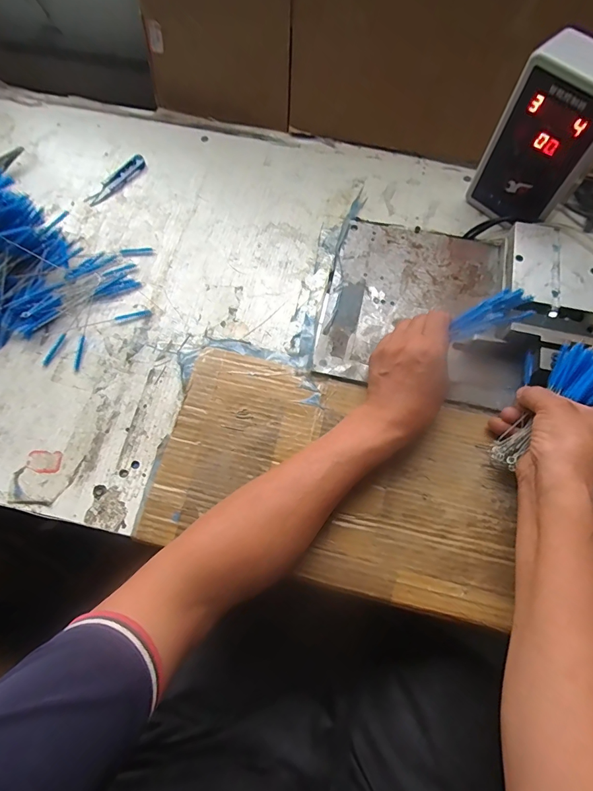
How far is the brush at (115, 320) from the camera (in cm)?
47.9
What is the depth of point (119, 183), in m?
0.552
